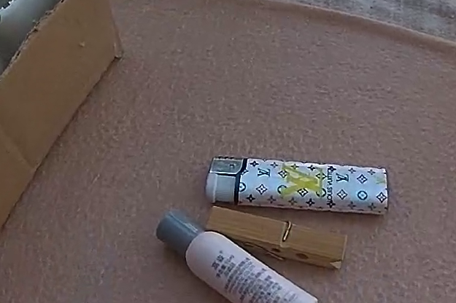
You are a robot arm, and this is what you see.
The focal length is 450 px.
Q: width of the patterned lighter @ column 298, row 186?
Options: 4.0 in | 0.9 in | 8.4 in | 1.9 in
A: 0.9 in
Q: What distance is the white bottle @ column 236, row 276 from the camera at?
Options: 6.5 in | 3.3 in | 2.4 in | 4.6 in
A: 6.5 in
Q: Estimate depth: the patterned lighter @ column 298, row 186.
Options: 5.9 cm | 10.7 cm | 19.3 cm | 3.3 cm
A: 19.3 cm
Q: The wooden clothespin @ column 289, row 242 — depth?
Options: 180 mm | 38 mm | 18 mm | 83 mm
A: 180 mm
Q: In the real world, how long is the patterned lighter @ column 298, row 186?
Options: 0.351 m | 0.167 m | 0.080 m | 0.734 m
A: 0.080 m
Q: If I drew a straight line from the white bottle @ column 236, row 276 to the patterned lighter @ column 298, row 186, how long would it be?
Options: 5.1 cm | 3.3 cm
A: 5.1 cm
